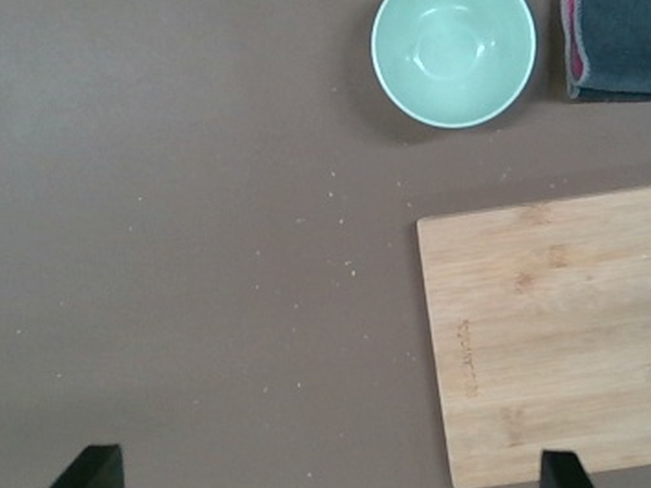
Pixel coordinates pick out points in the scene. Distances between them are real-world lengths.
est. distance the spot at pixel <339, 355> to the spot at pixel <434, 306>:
3.7 in
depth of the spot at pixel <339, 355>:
24.0 in
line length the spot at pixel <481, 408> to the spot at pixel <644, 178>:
9.3 in
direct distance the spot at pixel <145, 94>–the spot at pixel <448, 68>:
9.6 in
